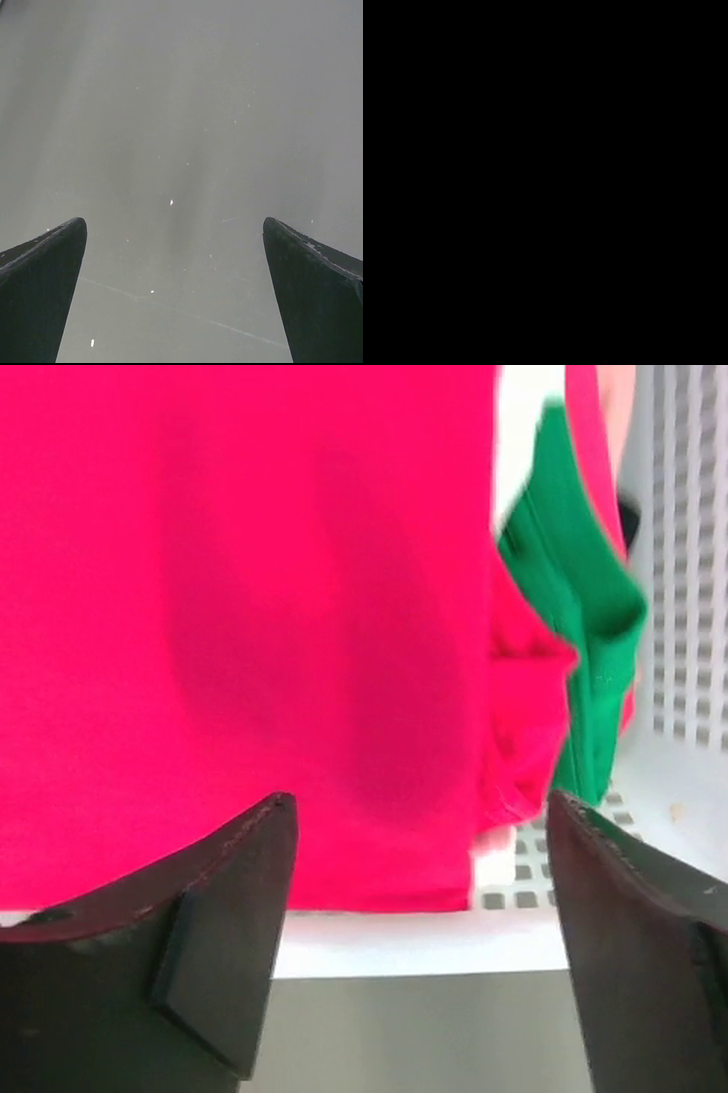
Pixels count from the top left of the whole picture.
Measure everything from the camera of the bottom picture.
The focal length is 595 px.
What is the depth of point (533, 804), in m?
0.190
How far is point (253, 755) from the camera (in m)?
0.175
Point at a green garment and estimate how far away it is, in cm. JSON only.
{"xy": [575, 608], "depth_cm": 17.6}
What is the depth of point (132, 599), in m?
0.166
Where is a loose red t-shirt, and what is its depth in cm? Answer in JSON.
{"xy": [194, 593], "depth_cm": 16.4}
